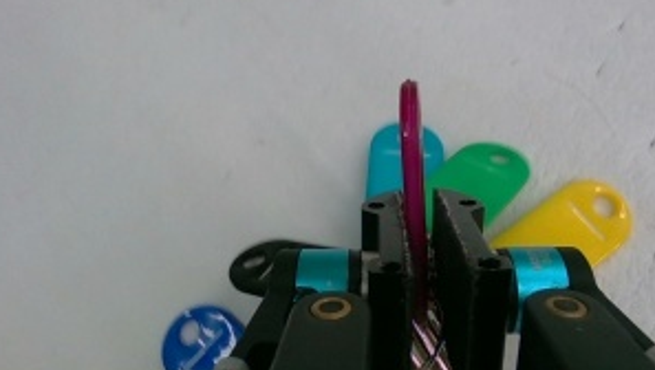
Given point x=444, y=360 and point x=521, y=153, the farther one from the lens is point x=521, y=153.
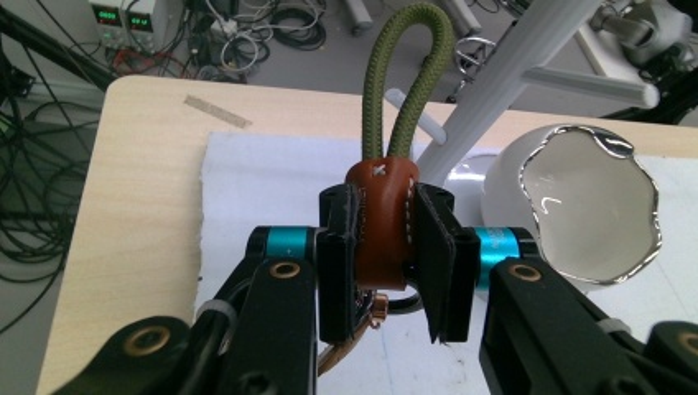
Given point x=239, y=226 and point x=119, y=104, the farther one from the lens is point x=119, y=104.
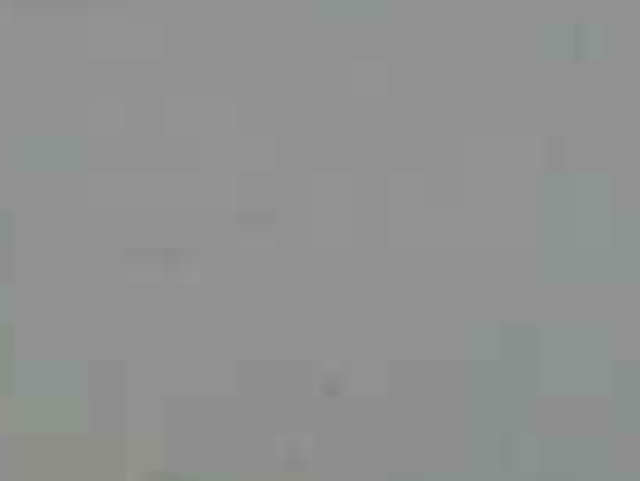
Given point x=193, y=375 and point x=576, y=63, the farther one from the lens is point x=576, y=63.
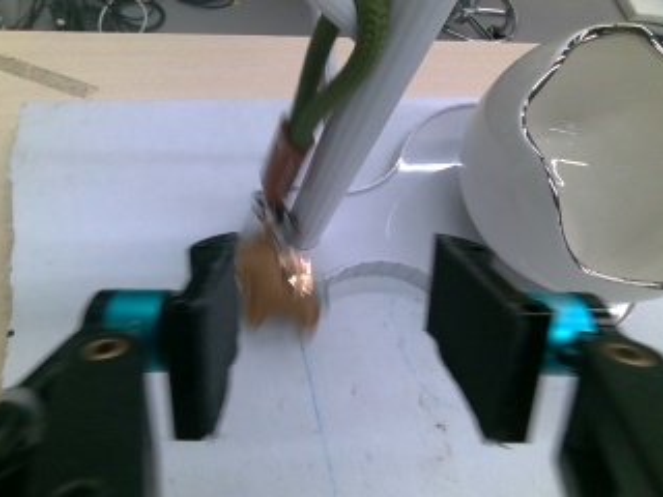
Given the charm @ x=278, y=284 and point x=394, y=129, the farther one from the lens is point x=394, y=129.
